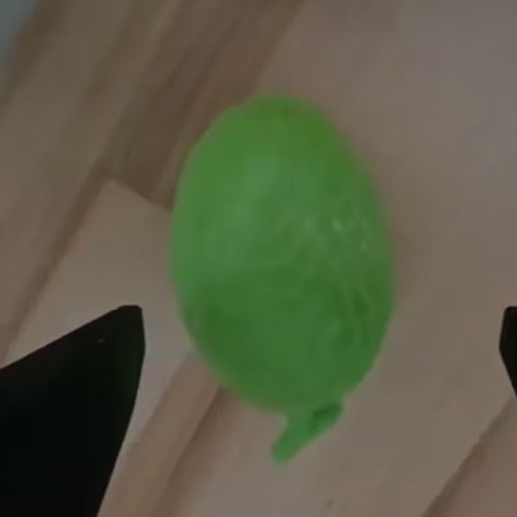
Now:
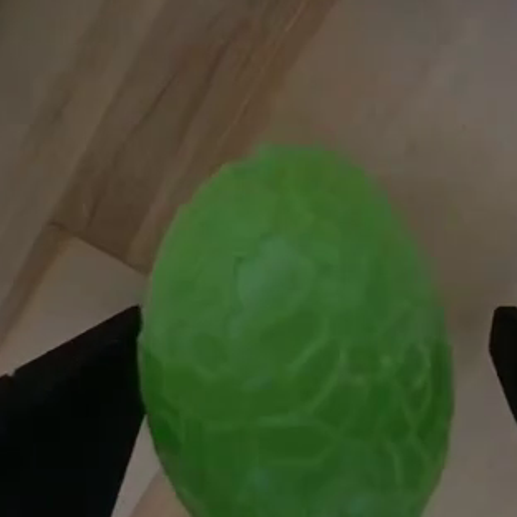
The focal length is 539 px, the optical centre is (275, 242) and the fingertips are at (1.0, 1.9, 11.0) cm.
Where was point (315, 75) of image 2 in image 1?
[291, 55]
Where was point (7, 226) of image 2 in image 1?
[62, 171]
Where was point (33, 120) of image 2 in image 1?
[84, 90]
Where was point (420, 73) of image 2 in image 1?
[369, 54]
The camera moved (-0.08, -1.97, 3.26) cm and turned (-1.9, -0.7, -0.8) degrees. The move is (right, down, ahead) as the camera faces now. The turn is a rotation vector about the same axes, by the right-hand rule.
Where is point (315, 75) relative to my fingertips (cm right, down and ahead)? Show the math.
In image 1: (291, 55)
Lens distortion: small
With the camera's turn undone = (291, 55) rotated by (1.9, 0.7, 0.8) degrees = (301, 35)
Disparity in y = 35 − 75 = -40 px
Pixels from centre = 35 − 242 = -207 px
Depth = (focal length × move down − pixels from centre × move ahead) / disparity = (539 × (-1.97) − (-207) × 3.26) / (-40) = (-1061.83 − (-674.82)) / (-40) = -387.01 / (-40) = 9.7 cm
Right of the camera = (x − centre x) × depth / focal length = (315 − 275) × 9.7 / 539 = 0.7 cm
Down from the camera = (y − centre y) × depth / focal length = (75 − 242) × 9.7 / 539 = -3.0 cm
From the fingertips = (right, down, depth) − fingertips = (0.7, -3.0, 9.7) − (1.0, 1.9, 11.0) = (-0.3, -4.9, -1.3) cm
Is that point where the fingertips would close? no
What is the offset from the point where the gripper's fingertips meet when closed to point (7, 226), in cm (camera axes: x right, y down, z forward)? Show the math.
In image 1: (62, 171)
Lens distortion: small
With the camera's turn undone = (62, 171) rotated by (1.9, 0.7, 0.8) degrees = (70, 150)
Disparity in y = 150 − 226 = -76 px
Pixels from centre = 150 − 242 = -92 px
Depth = (focal length × move down − pixels from centre × move ahead) / disparity = (539 × (-1.97) − (-92) × 3.26) / (-76) = (-1061.83 − (-299.92)) / (-76) = -761.91 / (-76) = 10.0 cm
Right of the camera = (x − centre x) × depth / focal length = (7 − 275) × 10.0 / 539 = -5.0 cm
Down from the camera = (y − centre y) × depth / focal length = (226 − 242) × 10.0 / 539 = -0.3 cm
From the fingertips = (right, down, depth) − fingertips = (-5.0, -0.3, 10.0) − (1.0, 1.9, 11.0) = (-6.0, -2.2, -1.0) cm
Is that point where the fingertips would close? no
